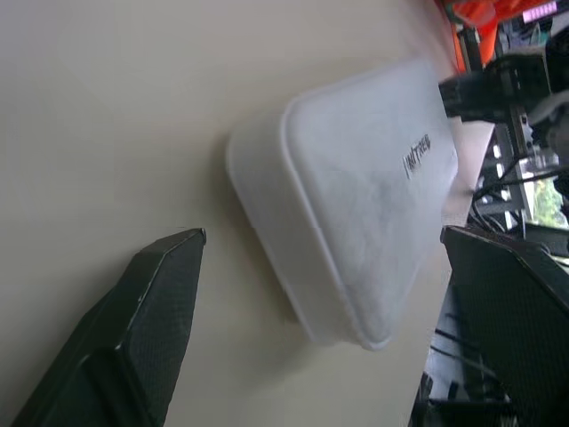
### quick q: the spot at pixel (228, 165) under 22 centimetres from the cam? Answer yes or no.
Yes.

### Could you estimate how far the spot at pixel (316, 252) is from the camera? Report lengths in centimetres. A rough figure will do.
Approx. 10 centimetres.

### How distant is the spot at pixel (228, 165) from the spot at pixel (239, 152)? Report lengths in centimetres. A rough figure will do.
Approx. 1 centimetre.

